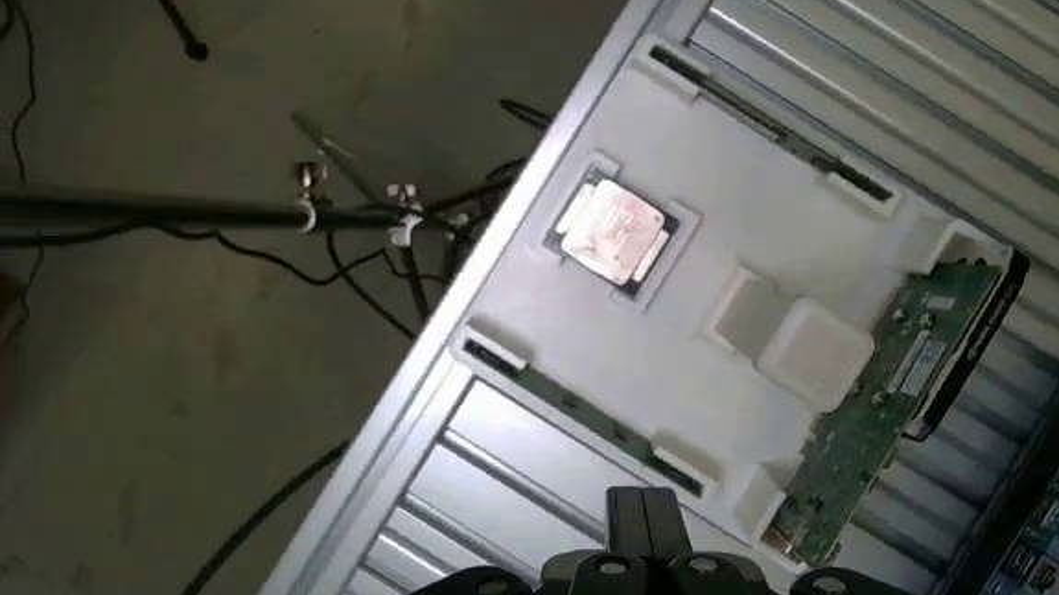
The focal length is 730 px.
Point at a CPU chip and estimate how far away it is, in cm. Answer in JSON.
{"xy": [608, 231], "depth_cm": 35.7}
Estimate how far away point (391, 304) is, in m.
1.248
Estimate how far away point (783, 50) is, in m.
0.378
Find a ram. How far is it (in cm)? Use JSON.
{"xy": [897, 396], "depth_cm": 30.7}
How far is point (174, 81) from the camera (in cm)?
127.5
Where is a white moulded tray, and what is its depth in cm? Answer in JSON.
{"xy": [737, 181], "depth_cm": 36.9}
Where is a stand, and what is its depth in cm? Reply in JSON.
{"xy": [168, 216], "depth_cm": 36.5}
